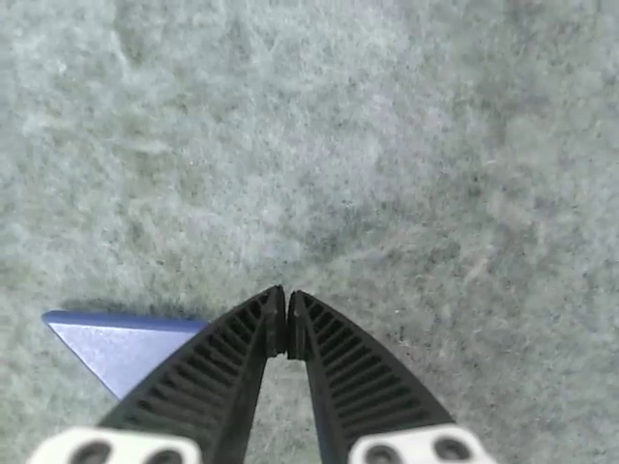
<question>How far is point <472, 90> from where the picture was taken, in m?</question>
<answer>Approximately 0.147 meters.</answer>
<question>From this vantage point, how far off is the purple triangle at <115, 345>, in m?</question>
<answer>Approximately 0.130 meters.</answer>
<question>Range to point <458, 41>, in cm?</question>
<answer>Approximately 14.6 centimeters.</answer>
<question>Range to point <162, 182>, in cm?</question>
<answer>Approximately 13.8 centimeters.</answer>
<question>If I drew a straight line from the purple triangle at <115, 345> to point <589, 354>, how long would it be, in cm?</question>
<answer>Approximately 16.1 centimeters.</answer>
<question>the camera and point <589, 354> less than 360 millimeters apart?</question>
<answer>Yep.</answer>
